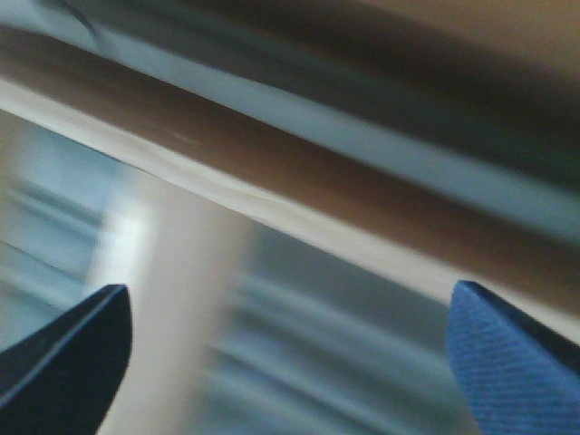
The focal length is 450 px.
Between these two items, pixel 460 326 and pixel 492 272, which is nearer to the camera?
pixel 460 326

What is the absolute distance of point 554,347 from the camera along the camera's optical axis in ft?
0.262

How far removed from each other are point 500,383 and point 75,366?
0.084 meters

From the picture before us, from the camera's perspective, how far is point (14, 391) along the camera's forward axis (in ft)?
0.232

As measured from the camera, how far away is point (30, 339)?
0.086 m

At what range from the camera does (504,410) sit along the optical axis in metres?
0.090

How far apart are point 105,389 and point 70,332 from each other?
0.022 meters

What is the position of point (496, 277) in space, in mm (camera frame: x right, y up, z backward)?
(118, -43, -255)

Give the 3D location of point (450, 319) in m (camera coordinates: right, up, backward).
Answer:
(0.043, -0.031, -0.118)

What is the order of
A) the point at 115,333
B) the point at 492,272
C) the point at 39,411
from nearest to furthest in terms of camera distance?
the point at 39,411
the point at 115,333
the point at 492,272

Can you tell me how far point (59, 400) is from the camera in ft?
0.273

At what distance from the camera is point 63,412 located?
0.085m

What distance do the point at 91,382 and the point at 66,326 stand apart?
1.4cm

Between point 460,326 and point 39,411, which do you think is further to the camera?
point 460,326

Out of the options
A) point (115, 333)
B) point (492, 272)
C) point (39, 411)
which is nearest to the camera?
point (39, 411)

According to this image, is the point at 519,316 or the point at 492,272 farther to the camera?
the point at 492,272

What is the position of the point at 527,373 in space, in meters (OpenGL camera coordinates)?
(0.043, -0.031, -0.081)

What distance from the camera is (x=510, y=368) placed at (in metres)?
0.087

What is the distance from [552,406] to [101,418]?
0.299 ft

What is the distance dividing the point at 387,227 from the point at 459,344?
0.544 ft

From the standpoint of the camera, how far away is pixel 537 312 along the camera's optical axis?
0.242m

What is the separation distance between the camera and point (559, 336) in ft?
0.280

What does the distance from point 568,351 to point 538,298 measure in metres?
0.194
